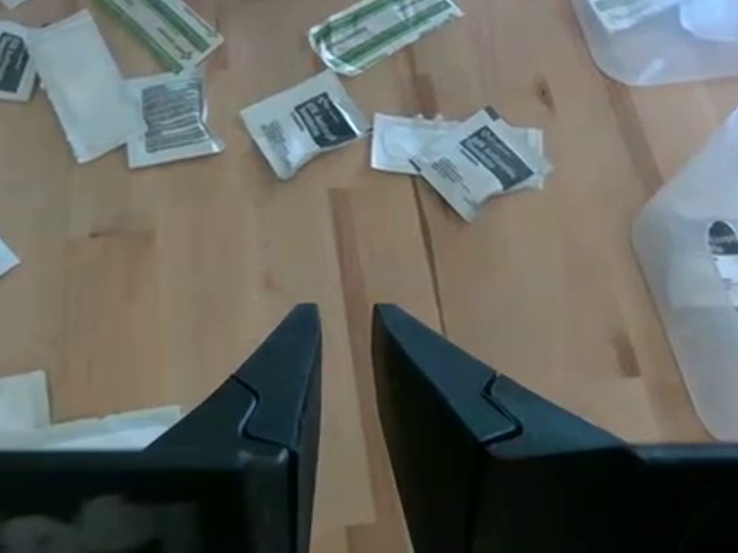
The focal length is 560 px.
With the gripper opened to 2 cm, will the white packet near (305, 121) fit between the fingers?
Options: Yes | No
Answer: No
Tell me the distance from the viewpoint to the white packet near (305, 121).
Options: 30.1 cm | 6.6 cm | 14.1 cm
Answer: 30.1 cm
